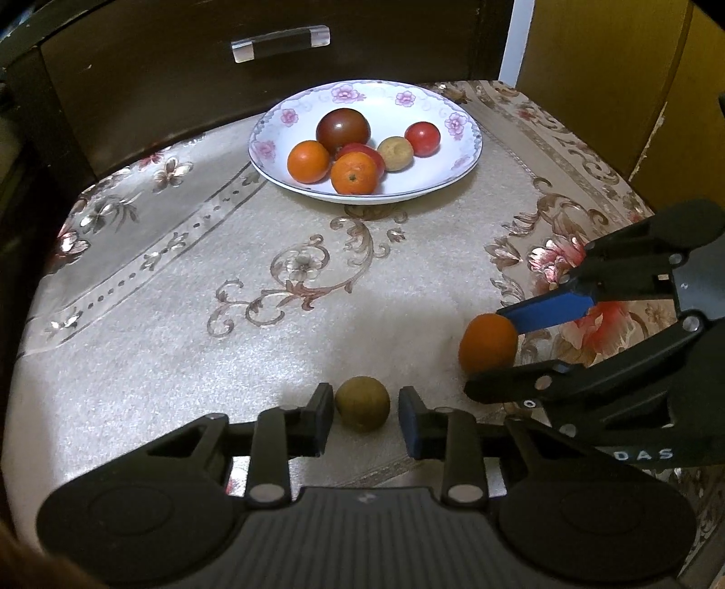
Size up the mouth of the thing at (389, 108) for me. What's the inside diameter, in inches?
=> ~7 inches.
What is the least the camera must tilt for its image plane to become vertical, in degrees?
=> ~58 degrees.
